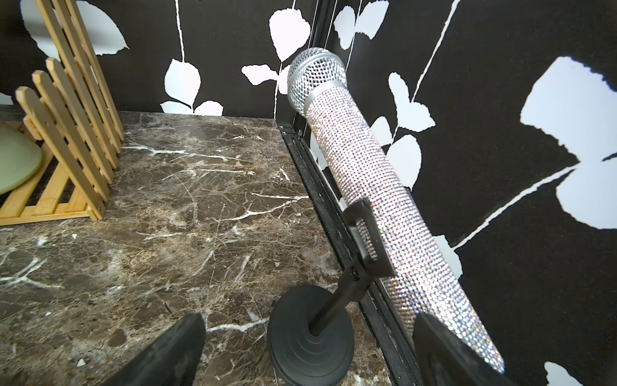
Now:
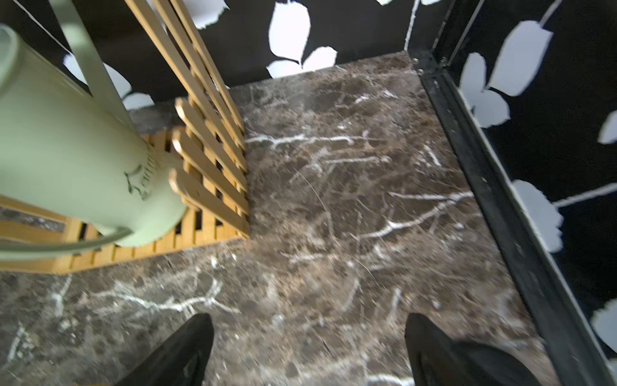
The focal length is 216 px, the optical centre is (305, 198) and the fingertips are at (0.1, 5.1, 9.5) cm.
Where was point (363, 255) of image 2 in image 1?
[221, 233]
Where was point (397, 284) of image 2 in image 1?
[248, 252]
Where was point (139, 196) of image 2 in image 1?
out of view
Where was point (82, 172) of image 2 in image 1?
out of view
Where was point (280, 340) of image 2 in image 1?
[112, 309]
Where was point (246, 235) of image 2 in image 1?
[98, 214]
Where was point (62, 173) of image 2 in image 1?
out of view
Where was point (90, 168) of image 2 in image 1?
out of view
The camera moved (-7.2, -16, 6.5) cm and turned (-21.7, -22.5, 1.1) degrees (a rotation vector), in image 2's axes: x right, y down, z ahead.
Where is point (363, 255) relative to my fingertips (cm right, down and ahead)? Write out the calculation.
Same point in image 1: (221, 233)
Lens distortion: small
Corrected for the turn = (221, 233) rotated by (21.7, 22.5, -1.1) degrees = (310, 150)
Shift in y = 150 − 255 = -105 px
Pixels from centre = 150 − 198 = -48 px
Depth = (focal length × move down − pixels from centre × move ahead) / shift = (216 × (-16) − (-48) × 6.5) / (-105) = (-3456 − (-312)) / (-105) = -3144 / (-105) = 29.9 cm
Right of the camera ≈ 8.0 cm
Down from the camera ≈ 7.4 cm
From the fingertips = (right, down, depth) − fingertips = (8.0, 7.4, 29.9) − (0.1, 5.1, 9.5) = (7.9, 2.3, 20.4) cm
Between the fingers? no
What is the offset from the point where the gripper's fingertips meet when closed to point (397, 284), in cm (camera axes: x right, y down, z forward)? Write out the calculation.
Same point in image 1: (248, 252)
Lens distortion: small
Corrected for the turn = (248, 252) rotated by (21.7, 22.5, -1.1) degrees = (336, 168)
Shift in y = 168 − 284 = -116 px
Pixels from centre = 168 − 198 = -30 px
Depth = (focal length × move down − pixels from centre × move ahead) / shift = (216 × (-16) − (-30) × 6.5) / (-116) = (-3456 − (-195)) / (-116) = -3261 / (-116) = 28.1 cm
Right of the camera ≈ 11.9 cm
Down from the camera ≈ 10.5 cm
From the fingertips = (right, down, depth) − fingertips = (11.9, 10.5, 28.1) − (0.1, 5.1, 9.5) = (11.8, 5.4, 18.6) cm
Between the fingers? no
